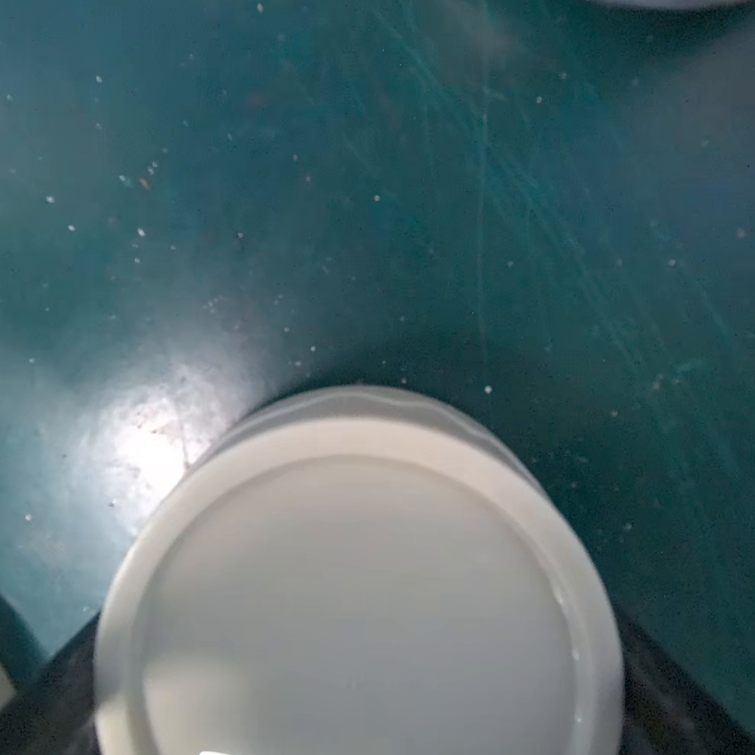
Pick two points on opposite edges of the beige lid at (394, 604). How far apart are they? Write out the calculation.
Physical size ≈ 7.1 cm
Endpoints: (106, 604), (610, 604)
Size in the image = 610 − 106 = 504 px
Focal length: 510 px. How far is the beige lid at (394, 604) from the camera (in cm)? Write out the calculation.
Depth = focal length × physical size / size in the image = 510 × 7.1 / 504 = 7.2 cm
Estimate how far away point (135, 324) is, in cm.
10.0
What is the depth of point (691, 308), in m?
0.087
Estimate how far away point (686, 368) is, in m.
0.089
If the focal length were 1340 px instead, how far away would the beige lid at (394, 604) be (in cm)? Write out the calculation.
Depth = focal length × physical size / size in the image = 1340 × 7.1 / 504 = 18.9 cm
